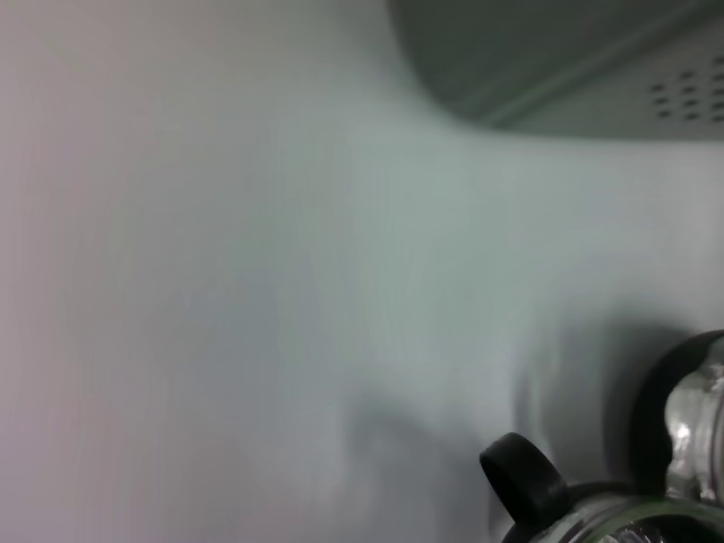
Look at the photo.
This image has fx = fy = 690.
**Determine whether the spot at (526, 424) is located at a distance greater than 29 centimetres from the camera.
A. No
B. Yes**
A.

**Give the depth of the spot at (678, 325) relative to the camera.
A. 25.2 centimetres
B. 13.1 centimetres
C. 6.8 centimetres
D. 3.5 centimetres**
A.

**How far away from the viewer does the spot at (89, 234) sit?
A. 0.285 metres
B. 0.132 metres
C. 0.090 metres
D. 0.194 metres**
D.

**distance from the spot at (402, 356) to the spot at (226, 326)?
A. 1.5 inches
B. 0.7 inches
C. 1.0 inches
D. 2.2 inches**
D.

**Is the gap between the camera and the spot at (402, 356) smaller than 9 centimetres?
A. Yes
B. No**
B.

